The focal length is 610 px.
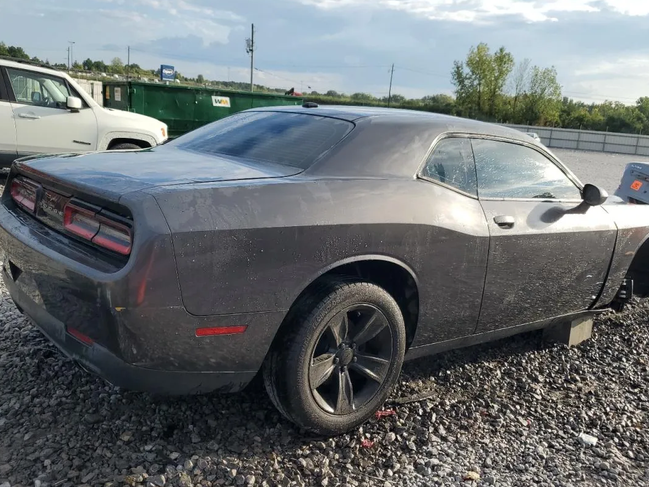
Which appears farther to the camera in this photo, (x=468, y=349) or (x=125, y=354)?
(x=468, y=349)

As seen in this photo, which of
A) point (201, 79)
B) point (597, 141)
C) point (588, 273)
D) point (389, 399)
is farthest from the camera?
point (201, 79)

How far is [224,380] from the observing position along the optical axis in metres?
2.62

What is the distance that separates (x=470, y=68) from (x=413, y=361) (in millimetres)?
67348

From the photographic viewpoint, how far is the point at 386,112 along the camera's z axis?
11.7ft

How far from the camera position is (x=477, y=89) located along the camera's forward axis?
66422 mm

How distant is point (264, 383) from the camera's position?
9.33 feet

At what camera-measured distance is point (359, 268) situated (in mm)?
2995

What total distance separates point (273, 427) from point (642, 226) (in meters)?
3.10

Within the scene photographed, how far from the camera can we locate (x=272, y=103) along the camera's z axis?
708 inches

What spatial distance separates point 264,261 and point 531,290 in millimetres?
1894

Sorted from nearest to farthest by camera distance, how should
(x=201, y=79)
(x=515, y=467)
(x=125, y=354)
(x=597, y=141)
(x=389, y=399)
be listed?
(x=125, y=354) < (x=515, y=467) < (x=389, y=399) < (x=597, y=141) < (x=201, y=79)

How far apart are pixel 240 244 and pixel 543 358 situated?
107 inches

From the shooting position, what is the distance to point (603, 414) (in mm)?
3484

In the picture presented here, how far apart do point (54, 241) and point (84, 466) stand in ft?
3.26

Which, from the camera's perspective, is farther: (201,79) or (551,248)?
(201,79)

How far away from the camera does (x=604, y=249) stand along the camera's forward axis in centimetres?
407

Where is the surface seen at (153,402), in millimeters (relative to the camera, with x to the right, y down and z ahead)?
(-891, 826, 3163)

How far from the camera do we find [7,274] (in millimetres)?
3194

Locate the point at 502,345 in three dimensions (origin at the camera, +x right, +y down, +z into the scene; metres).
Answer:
(1.31, 0.75, 4.41)

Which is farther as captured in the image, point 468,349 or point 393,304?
point 468,349

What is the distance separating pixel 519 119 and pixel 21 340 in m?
67.3

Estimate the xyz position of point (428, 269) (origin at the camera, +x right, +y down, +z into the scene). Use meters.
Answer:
(0.53, 0.13, 3.09)
